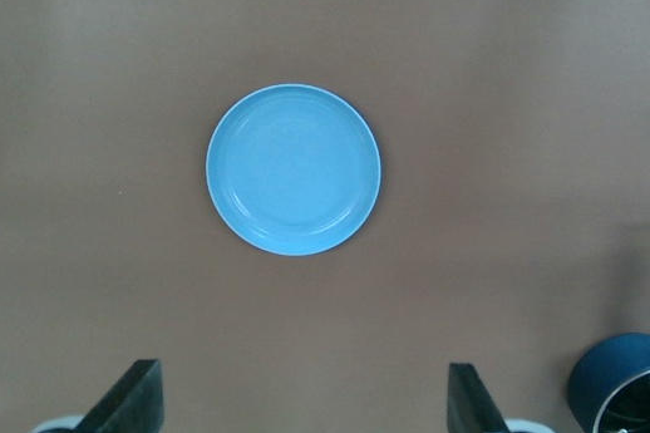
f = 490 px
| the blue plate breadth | 0.203 metres |
